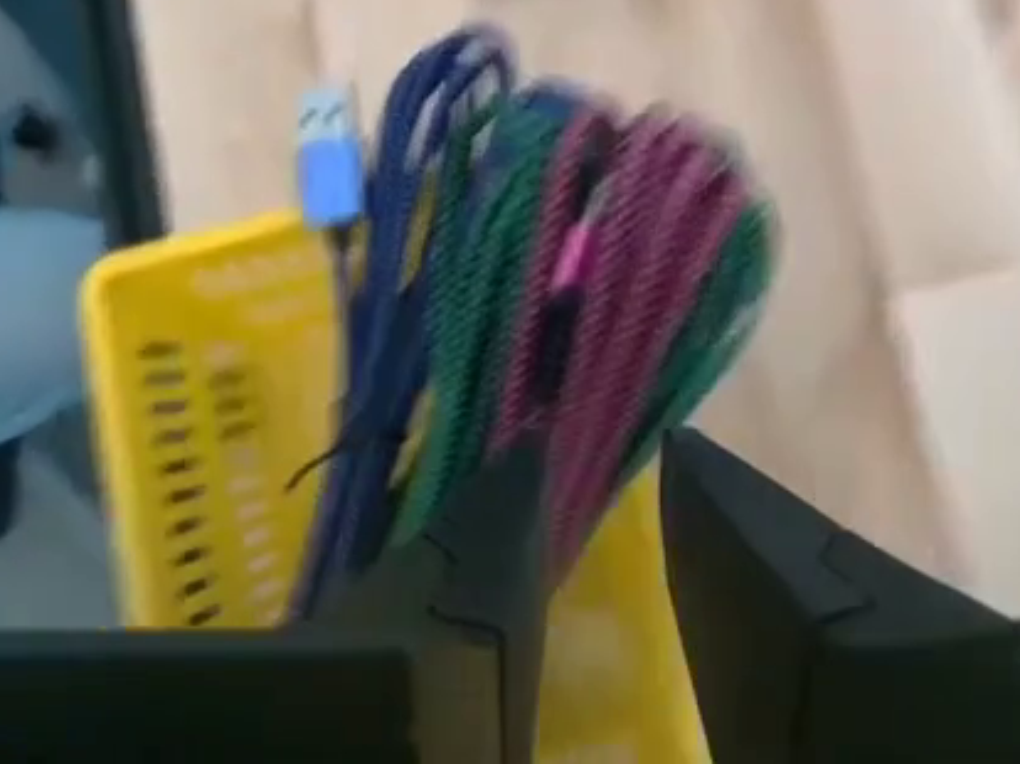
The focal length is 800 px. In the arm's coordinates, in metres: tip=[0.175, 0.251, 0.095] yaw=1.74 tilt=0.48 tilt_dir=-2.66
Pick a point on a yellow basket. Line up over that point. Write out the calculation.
Yellow basket: at (220, 420)
Spot straight below the gripper: (620, 452)
Gap right in the picture ~ -0.107 m
Gap up in the picture ~ 0.004 m
Picture right, in the arm's axes = (cos(yaw), sin(yaw)) = (cos(1.74), sin(1.74)) = (-0.168, 0.986)
Picture up, in the arm's axes = (-sin(yaw), cos(yaw)) = (-0.986, -0.168)
Move = gap right * picture right + gap up * picture up = -0.107 * (-0.168, 0.986) + 0.004 * (-0.986, -0.168) = (0.014, -0.106) m
Target = tip + move = (0.175, 0.251) + (0.014, -0.106) = (0.189, 0.145) m
Distance to move = sqrt(0.014**2 + (-0.106)**2) = 0.107 m
Lined up to begin with (within 0.02 m)? 0.107 >= 0.02, so no
